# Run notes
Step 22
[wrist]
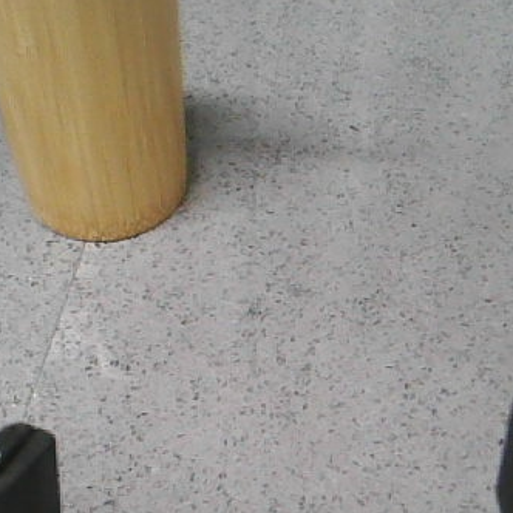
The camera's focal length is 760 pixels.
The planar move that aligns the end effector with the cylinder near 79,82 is 7.4 centimetres left and 3.3 centimetres up.
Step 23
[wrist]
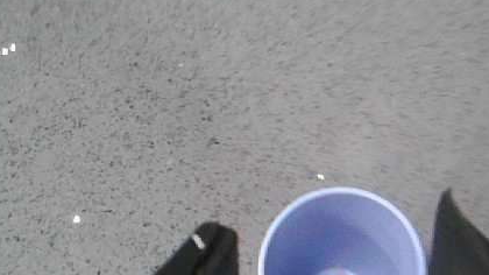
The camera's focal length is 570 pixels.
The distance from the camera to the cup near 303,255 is 32.6 centimetres.
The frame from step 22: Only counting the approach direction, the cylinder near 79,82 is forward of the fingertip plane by 19.8 centimetres.
